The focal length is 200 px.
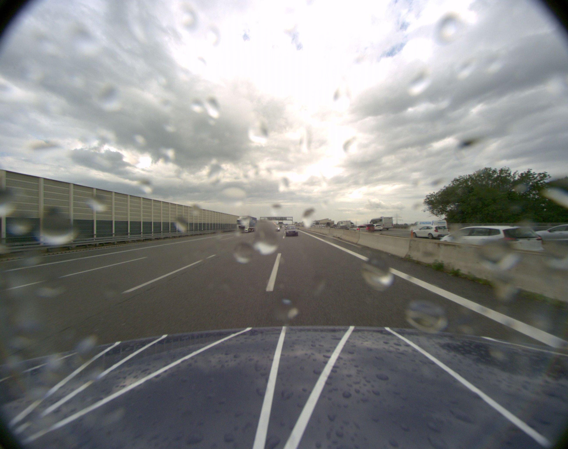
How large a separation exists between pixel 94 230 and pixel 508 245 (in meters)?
29.7

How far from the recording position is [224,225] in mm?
58114

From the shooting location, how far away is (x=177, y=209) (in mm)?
32754

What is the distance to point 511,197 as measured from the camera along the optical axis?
2020 inches

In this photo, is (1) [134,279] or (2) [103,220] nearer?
(1) [134,279]

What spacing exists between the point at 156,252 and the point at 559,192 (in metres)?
88.6

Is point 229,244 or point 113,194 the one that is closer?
point 229,244

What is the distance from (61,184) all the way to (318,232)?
1121 inches

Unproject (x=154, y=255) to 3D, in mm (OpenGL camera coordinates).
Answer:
(-7925, -1776, -12119)

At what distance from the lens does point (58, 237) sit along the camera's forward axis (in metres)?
15.7

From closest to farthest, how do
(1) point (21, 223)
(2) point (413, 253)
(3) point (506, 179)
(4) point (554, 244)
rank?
(2) point (413, 253), (4) point (554, 244), (1) point (21, 223), (3) point (506, 179)

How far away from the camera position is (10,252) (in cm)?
1204

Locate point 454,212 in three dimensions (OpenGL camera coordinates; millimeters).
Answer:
(51080, 4375, -60225)

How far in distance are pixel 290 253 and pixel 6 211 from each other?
18.5 m

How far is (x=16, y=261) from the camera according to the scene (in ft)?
38.0

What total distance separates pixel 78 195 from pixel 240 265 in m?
18.9

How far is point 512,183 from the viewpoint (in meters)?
53.8

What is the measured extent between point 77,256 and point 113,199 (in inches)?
387

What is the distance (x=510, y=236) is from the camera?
9.20 meters

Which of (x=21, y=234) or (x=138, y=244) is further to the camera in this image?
(x=138, y=244)

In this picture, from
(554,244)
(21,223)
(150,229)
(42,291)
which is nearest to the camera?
(42,291)

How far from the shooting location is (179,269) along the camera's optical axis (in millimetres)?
7953

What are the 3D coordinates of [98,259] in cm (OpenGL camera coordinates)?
(-1075, -189, -1149)
